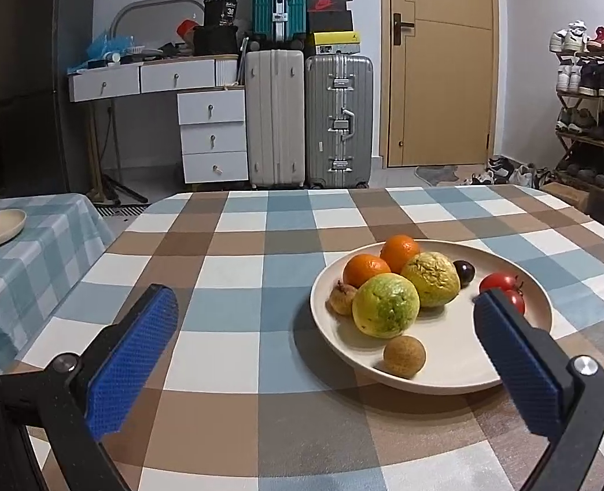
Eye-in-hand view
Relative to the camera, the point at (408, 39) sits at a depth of 201.3 centimetres.
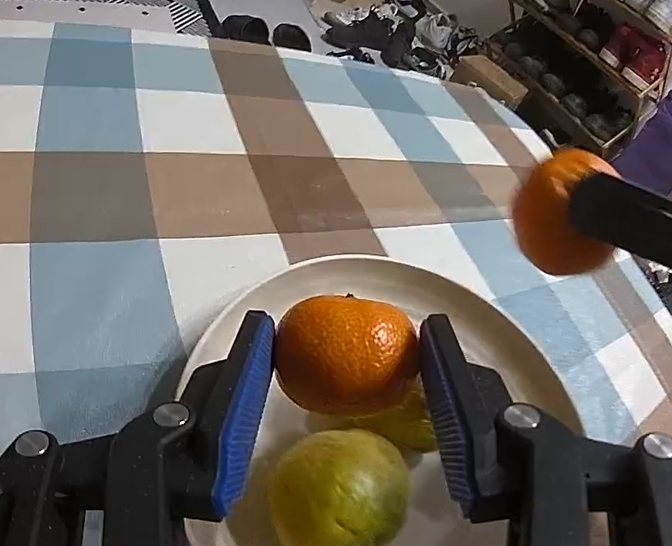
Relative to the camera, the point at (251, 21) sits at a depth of 128.8 centimetres.
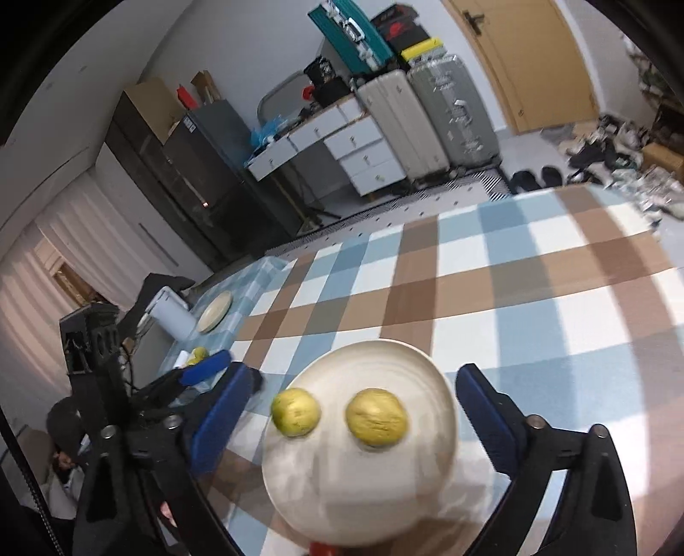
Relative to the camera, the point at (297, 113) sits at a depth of 168.4 centimetres.
